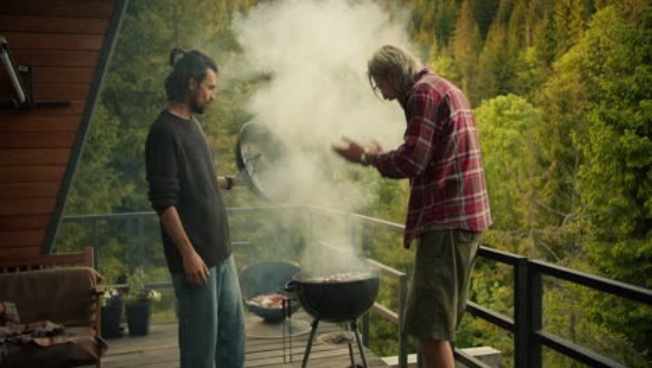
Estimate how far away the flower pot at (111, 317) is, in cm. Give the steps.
Edge pixels: (112, 298), (111, 338)
Real size ≈ 28.5 cm
Size in the image = √((112 - 111)² + (338 - 298)²) = 40 px
Focal length ≈ 630 px
Depth = focal length × real size / size in the image = 630 × 28.5 / 40 = 448.9 cm
